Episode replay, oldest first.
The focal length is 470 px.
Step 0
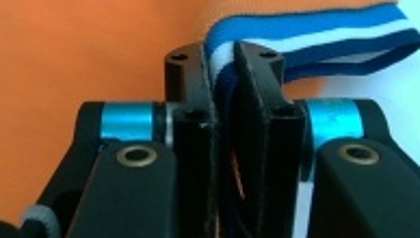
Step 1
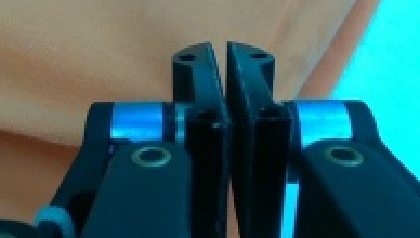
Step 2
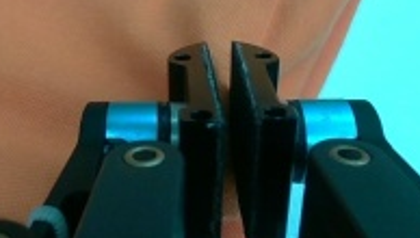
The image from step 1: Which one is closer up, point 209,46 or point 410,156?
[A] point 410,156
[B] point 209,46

B

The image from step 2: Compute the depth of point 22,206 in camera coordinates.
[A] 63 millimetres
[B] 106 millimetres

B

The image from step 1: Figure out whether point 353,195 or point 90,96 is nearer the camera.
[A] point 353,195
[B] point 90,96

A

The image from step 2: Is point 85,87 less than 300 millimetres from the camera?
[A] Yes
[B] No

A

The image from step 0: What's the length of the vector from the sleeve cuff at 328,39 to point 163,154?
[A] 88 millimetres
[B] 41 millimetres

A

